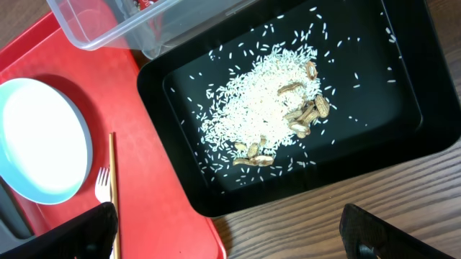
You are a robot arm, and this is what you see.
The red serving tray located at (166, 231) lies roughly 27.4 centimeters from the fingertips.
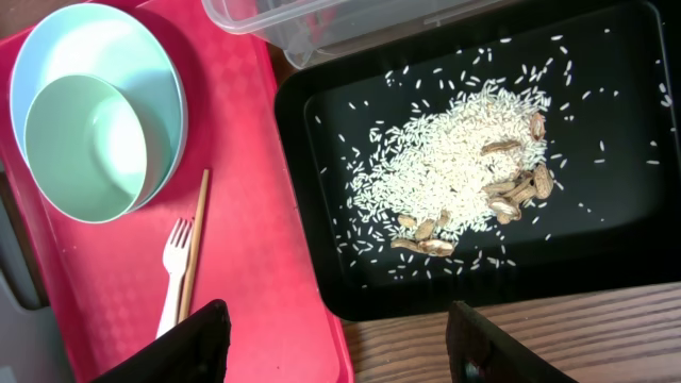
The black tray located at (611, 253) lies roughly 24.8 centimeters from the fingertips.
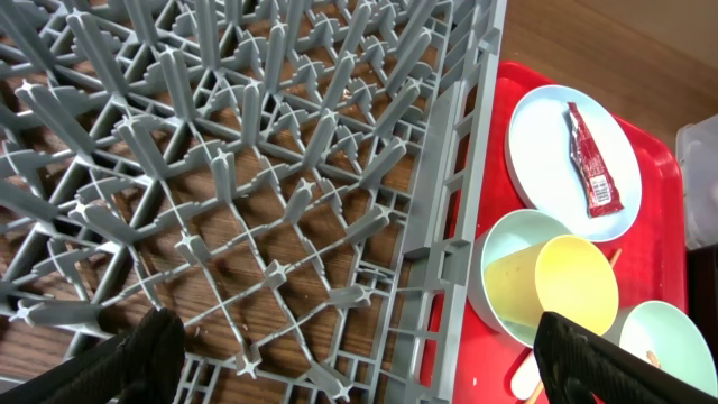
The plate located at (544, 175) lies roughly 37.0 centimeters from the fingertips.
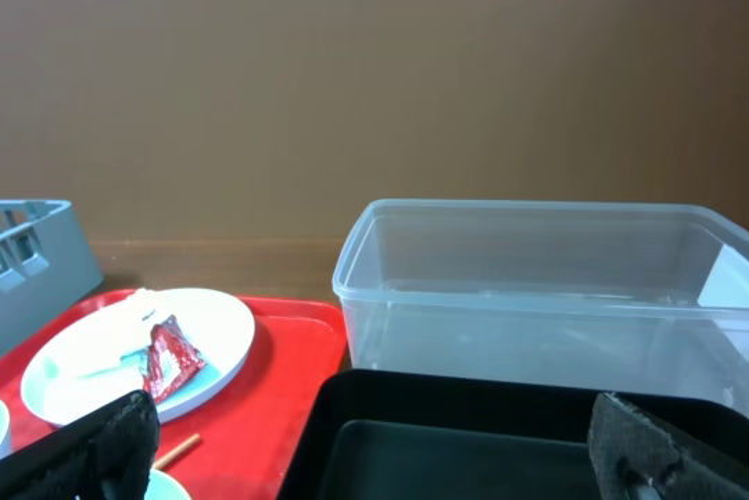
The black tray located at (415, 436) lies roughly 24.3 centimeters from the fingertips.
